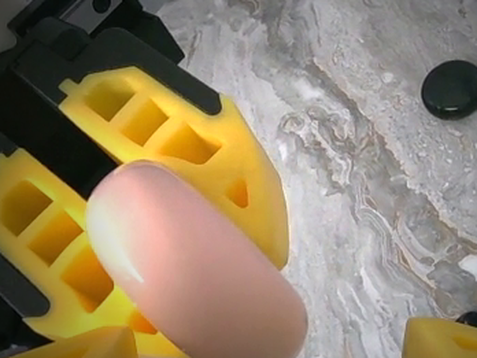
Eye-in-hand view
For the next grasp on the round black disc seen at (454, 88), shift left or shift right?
My answer: right.

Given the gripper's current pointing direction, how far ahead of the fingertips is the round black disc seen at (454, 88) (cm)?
About 31.5 centimeters, forward only.

